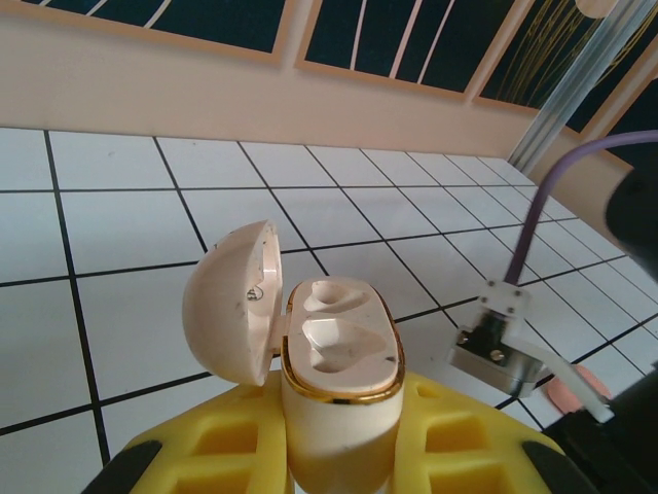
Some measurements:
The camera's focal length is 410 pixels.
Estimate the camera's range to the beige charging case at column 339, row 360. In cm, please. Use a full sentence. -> In camera coordinates, the beige charging case at column 339, row 360 has a depth of 7.6 cm.
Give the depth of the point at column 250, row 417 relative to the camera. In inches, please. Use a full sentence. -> Measured from the camera, the point at column 250, row 417 is 2.7 in away.
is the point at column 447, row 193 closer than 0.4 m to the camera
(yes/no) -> no
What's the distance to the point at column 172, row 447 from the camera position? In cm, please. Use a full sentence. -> In this image, the depth of the point at column 172, row 447 is roughly 6.1 cm.
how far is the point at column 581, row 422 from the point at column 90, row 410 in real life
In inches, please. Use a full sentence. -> The 3D distance between the point at column 90, row 410 and the point at column 581, row 422 comes to 9.4 in.
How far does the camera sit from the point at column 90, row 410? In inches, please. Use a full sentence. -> From where the picture was taken, the point at column 90, row 410 is about 8.8 in away.
